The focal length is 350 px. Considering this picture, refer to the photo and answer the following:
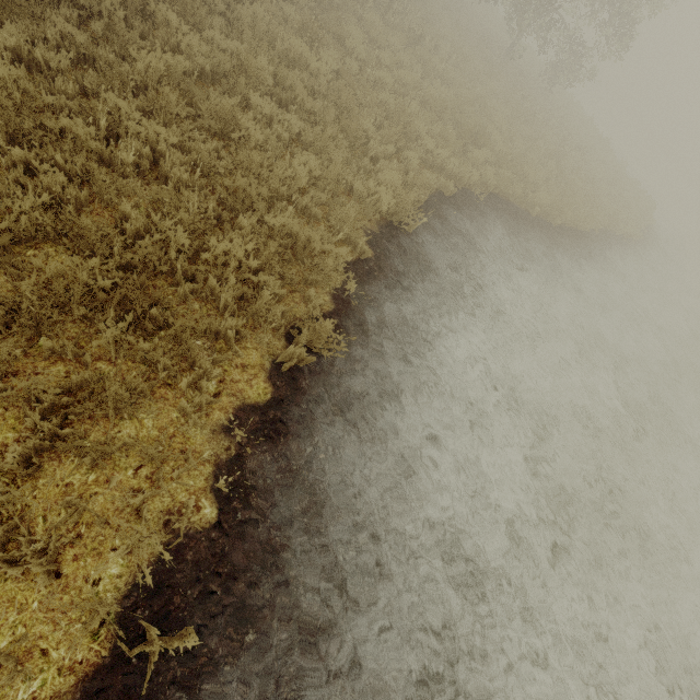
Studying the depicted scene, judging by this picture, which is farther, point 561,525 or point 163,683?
point 561,525

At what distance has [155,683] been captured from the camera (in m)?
2.73

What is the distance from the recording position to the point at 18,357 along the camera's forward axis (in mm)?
3152

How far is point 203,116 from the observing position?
570cm

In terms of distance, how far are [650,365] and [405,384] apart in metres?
10.4

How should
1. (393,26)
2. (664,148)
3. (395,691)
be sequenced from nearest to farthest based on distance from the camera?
(395,691) < (393,26) < (664,148)

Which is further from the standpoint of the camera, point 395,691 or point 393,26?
point 393,26

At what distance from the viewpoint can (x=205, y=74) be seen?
252 inches

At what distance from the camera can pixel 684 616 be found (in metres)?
6.40

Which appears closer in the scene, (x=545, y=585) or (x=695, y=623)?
(x=545, y=585)

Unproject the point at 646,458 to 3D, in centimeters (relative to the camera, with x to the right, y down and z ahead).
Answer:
(713, 261, 841)

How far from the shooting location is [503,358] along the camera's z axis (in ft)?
24.2

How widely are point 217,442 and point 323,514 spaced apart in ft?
4.74

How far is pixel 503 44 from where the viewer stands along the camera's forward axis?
2448cm

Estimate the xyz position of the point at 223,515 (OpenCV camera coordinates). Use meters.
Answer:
(-1.25, 1.64, 3.46)

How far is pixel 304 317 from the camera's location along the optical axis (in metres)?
4.84

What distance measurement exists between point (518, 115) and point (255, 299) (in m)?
17.3

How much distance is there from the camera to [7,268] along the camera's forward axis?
11.2 ft

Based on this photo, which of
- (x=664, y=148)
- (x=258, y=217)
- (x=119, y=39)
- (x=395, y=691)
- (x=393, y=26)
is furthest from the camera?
(x=664, y=148)

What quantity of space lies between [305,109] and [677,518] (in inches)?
473

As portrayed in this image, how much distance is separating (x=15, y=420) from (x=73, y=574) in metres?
1.39

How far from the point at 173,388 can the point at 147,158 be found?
3357 mm

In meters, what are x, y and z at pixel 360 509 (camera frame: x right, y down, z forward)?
(0.13, 1.93, 4.25)
